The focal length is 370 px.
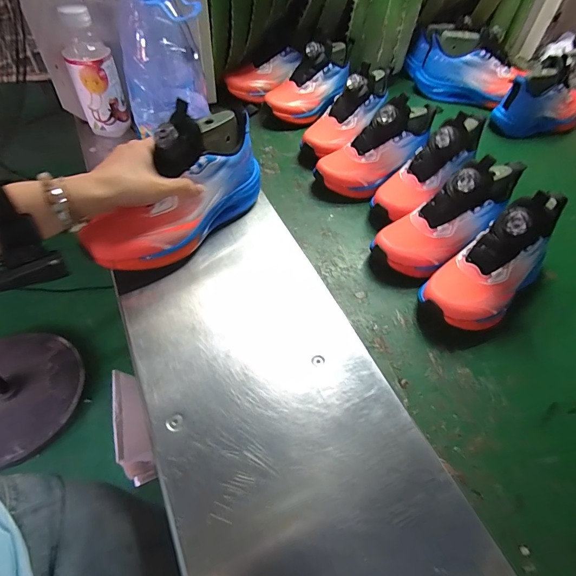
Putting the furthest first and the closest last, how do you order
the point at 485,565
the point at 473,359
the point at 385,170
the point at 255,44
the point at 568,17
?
the point at 568,17 > the point at 255,44 > the point at 385,170 > the point at 473,359 > the point at 485,565

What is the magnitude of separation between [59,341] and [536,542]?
127.9cm

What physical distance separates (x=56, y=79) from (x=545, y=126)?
0.929m

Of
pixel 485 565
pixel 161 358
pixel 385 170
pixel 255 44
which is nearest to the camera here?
pixel 485 565

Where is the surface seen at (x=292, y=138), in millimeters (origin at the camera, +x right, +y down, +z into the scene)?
(9, -300, 740)

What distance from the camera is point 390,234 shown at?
517mm

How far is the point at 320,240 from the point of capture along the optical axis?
56.0 centimetres

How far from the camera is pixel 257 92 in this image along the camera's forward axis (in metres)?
0.766

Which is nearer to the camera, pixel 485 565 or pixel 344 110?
pixel 485 565

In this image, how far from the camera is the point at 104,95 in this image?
22.95 inches

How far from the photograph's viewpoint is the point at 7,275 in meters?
0.369

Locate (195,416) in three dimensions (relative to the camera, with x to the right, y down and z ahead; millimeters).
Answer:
(-91, 125, 359)

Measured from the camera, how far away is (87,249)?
1.365 ft

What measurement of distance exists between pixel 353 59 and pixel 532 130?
40.2cm

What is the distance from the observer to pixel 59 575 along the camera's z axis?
35.4 cm

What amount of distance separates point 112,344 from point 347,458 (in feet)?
3.575

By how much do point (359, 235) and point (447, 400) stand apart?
0.895 feet

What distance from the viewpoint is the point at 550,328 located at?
49.2 centimetres

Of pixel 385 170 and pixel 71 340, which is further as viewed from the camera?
pixel 71 340

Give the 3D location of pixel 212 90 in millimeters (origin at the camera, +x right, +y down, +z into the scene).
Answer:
(-137, -359, 669)

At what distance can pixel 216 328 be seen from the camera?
417mm

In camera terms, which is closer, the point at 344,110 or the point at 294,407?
the point at 294,407

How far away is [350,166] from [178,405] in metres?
0.453
